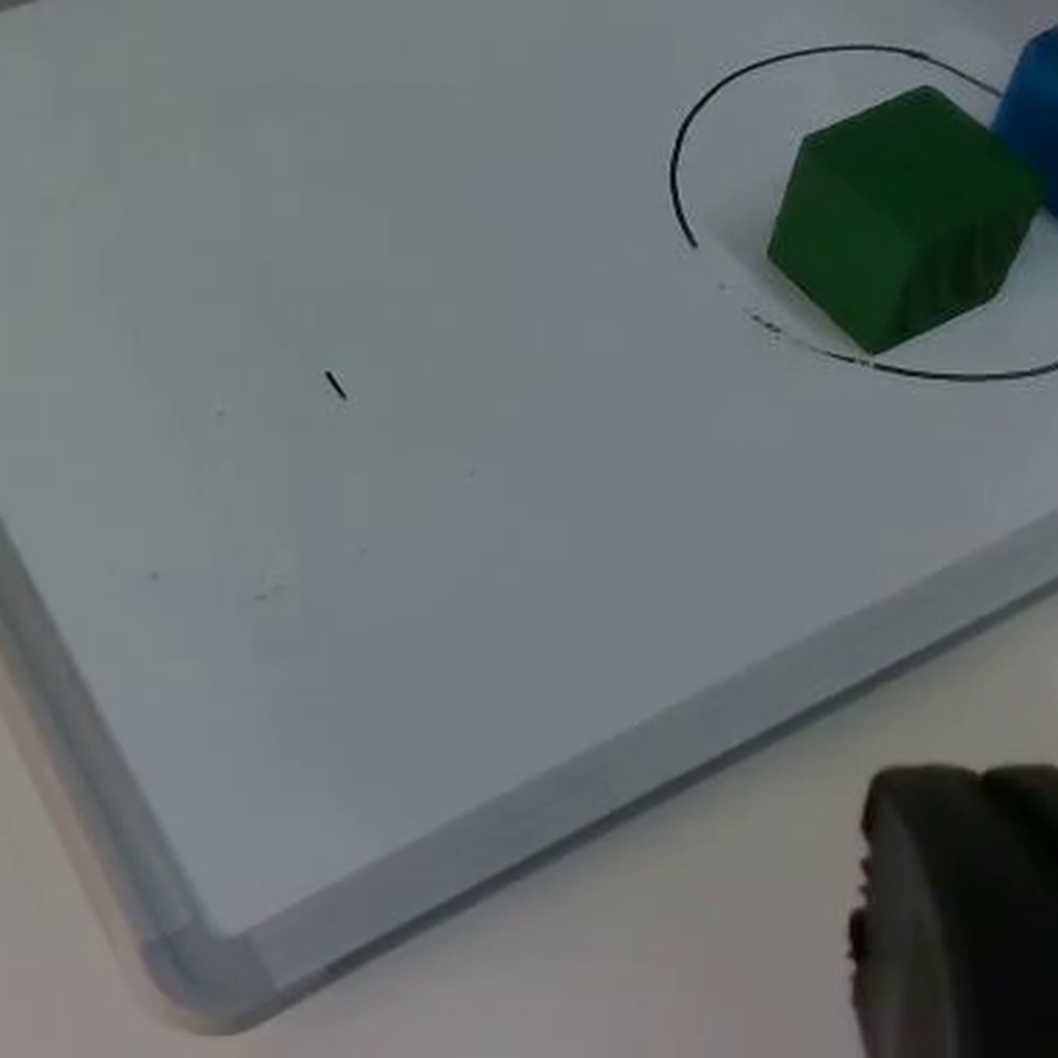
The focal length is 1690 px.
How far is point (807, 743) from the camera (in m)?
0.429
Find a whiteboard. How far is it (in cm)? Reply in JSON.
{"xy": [414, 488], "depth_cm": 48.2}
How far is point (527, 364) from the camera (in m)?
0.510
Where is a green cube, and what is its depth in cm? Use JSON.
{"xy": [912, 206], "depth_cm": 47.7}
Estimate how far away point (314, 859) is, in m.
0.410
